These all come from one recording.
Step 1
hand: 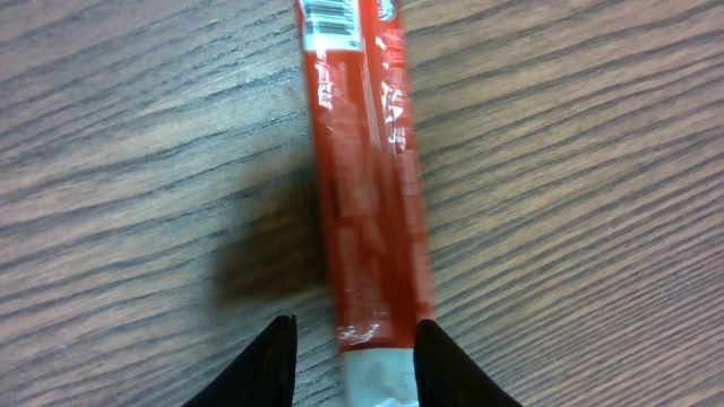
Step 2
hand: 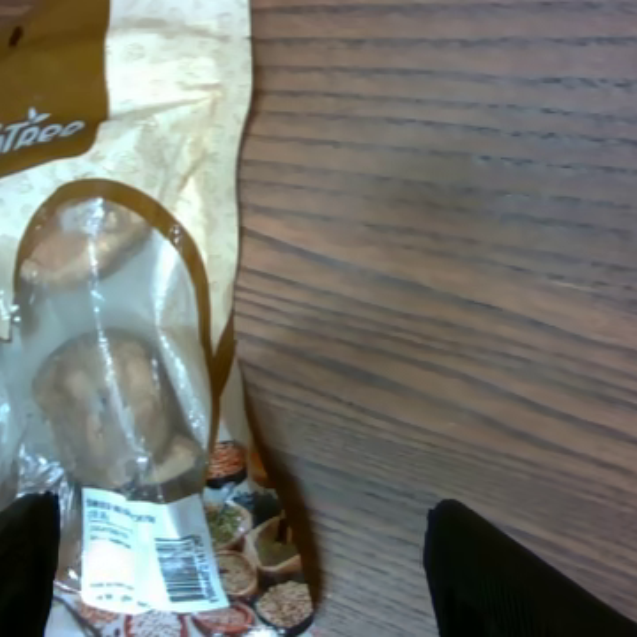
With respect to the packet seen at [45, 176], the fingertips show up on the right side of the frame.
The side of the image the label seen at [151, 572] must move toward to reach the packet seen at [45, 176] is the left.
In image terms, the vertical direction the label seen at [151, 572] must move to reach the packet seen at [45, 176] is up.
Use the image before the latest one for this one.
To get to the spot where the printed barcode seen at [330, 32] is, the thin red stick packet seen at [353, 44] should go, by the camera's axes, 0.6 cm left, 0.3 cm up and 0.1 cm back.
